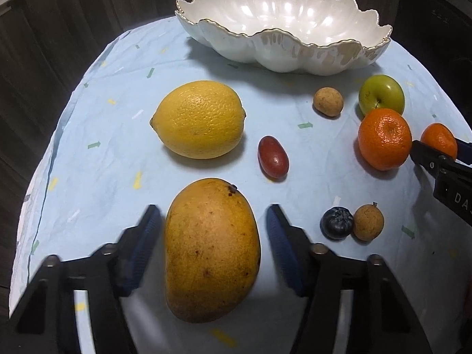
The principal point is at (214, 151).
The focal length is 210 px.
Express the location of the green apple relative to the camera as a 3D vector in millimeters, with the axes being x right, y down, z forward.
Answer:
(141, -53, 128)
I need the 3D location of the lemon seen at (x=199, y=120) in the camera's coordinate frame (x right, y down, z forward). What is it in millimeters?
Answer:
(-8, -20, 120)
